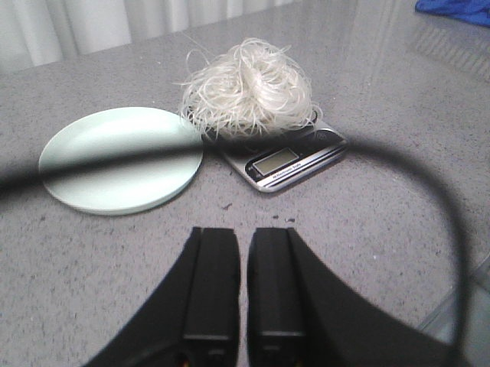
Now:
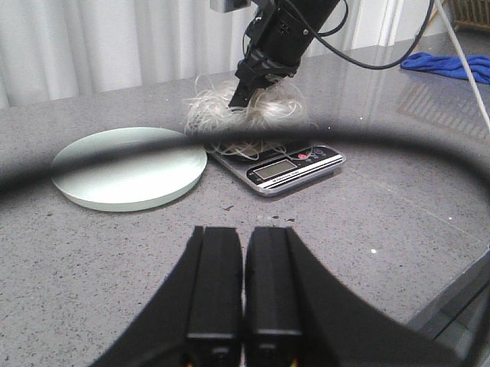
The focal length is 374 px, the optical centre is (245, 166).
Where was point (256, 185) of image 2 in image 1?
[256, 182]
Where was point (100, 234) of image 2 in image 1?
[96, 241]
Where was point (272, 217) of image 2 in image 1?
[271, 217]
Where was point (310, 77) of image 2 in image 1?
[315, 27]
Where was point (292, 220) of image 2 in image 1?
[293, 220]
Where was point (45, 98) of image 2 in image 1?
[27, 64]
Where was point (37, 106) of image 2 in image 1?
[21, 75]
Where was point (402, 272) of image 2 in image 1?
[402, 281]
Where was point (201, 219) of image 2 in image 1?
[199, 221]
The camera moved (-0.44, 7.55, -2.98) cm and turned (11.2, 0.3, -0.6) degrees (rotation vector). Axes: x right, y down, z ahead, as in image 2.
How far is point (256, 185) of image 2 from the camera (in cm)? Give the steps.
In image 1: (256, 182)
Lens distortion: small
With the camera's turn undone = (256, 182) rotated by (-11.2, -0.3, 0.6) degrees = (254, 257)
Parallax in y = 257 - 185 = 72 px
Pixels from centre = 257 - 166 = 91 px
Depth = (focal length * move down - pixels from centre * move ahead) / parallax = (374 * 7.55 - 91 * (-2.98)) / 72 = (2823.7 - (-271.18)) / 72 = 3094.88 / 72 = 43.0 cm
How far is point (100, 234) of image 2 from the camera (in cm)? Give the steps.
In image 1: (96, 241)
Lens distortion: small
With the camera's turn undone = (96, 241) rotated by (-11.2, -0.3, 0.6) degrees = (83, 320)
Parallax in y = 320 - 234 = 86 px
Pixels from centre = 320 - 166 = 154 px
Depth = (focal length * move down - pixels from centre * move ahead) / parallax = (374 * 7.55 - 154 * (-2.98)) / 86 = (2823.7 - (-458.92)) / 86 = 3282.62 / 86 = 38.2 cm
